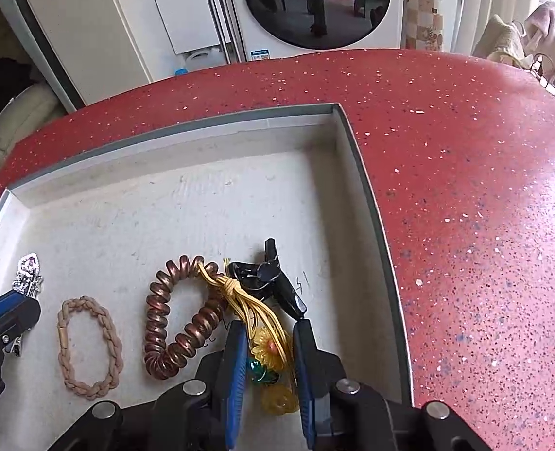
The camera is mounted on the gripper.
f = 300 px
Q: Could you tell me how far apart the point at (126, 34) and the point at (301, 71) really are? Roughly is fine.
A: roughly 685 millimeters
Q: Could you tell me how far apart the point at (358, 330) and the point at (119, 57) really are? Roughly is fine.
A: roughly 920 millimeters
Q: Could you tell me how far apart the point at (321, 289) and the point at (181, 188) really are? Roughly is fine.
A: roughly 113 millimeters
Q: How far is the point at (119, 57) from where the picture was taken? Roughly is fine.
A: roughly 682 millimeters
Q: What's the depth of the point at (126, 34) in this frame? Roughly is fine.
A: roughly 627 millimeters
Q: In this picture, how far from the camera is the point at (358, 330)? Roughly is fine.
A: roughly 124 millimeters
